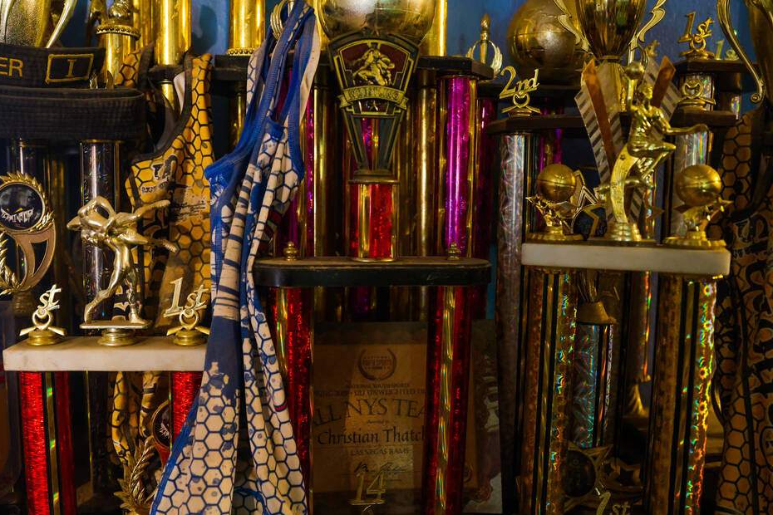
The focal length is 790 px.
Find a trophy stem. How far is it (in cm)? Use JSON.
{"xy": [679, 419], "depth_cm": 61.5}
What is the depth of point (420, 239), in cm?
75.0
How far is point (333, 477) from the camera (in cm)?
70.3
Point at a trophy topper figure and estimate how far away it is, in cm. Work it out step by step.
Location: (638, 159)
Opposite edges: (616, 242), (642, 68)
Size in pixels = √((642 − 616)² + (242 − 68)²) = 176 px
Real size ≈ 13.6 cm
Distance from the camera = focal length × real size / size in pixels = 790 × 13.6 / 176 = 61.0 cm
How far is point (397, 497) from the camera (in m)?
0.706
